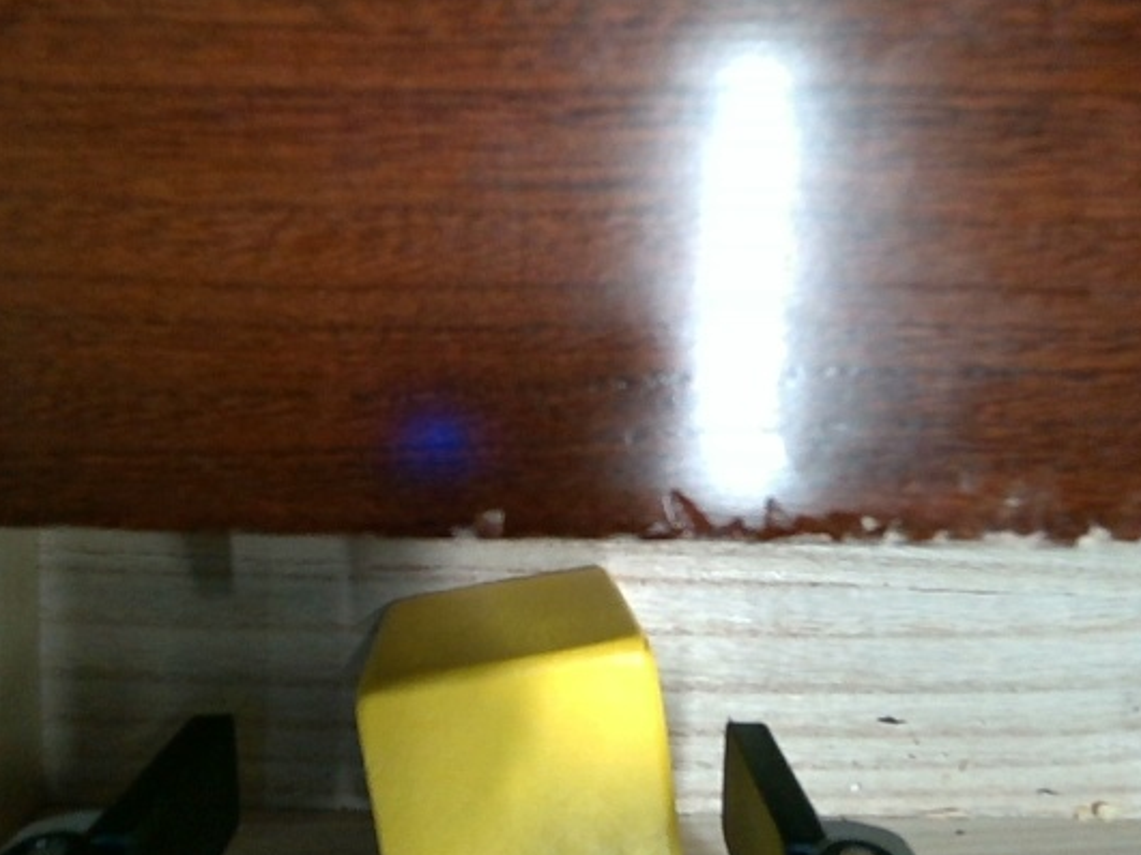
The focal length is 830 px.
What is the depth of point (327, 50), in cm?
8.7
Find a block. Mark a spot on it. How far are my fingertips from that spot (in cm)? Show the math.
Where the fingertips would meet: pixel (487, 742), depth ≈ 16.4 cm
Block: pixel (510, 716), depth ≈ 13.3 cm
Ahead = object depth - fingertip depth = 13.3 - 16.4 = -3.1 cm
Right of the fingertips ≈ 0.6 cm
Down from the fingertips ≈ -1.5 cm
Straight-line distance = √(ahead² + right² + down²) = √((-3.1)² + 0.6² + (-1.5)²) = 3.5 cm
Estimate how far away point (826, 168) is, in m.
0.091
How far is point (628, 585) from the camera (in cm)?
18.5
